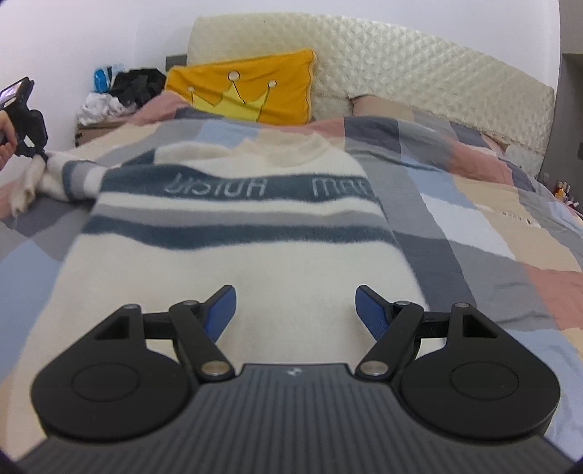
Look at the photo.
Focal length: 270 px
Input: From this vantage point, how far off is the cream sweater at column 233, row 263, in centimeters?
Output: Close to 22.8cm.
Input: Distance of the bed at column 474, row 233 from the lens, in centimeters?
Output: Looks like 39.1cm.
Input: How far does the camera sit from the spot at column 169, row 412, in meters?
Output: Around 0.039m.
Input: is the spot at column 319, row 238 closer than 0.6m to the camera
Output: Yes.
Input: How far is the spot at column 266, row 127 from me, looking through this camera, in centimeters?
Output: Approximately 75.5cm.
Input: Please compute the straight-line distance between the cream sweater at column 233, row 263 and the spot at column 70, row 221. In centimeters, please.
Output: Close to 28.7cm.
